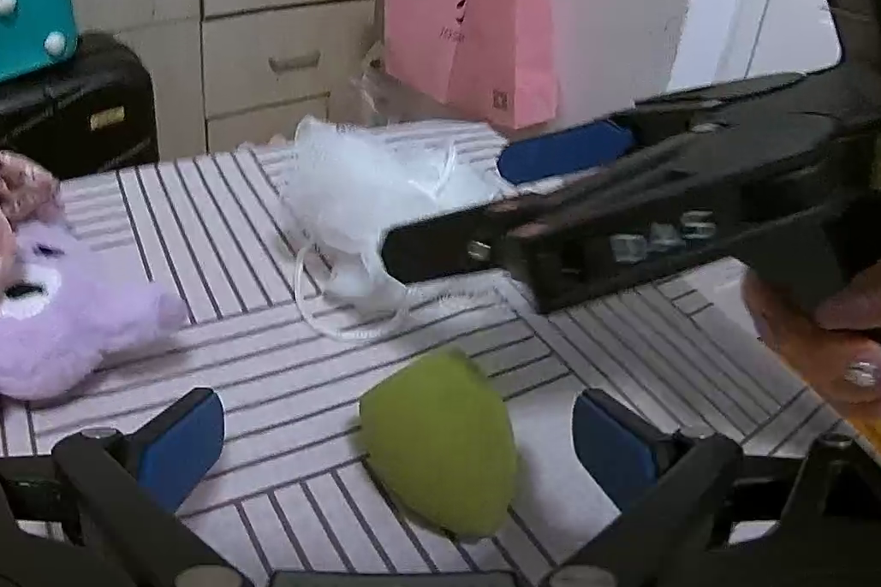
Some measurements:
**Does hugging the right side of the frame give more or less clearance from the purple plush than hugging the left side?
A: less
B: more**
B

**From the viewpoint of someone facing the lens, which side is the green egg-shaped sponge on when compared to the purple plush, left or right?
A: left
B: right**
A

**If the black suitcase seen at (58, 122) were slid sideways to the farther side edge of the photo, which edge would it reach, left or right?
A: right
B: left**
A

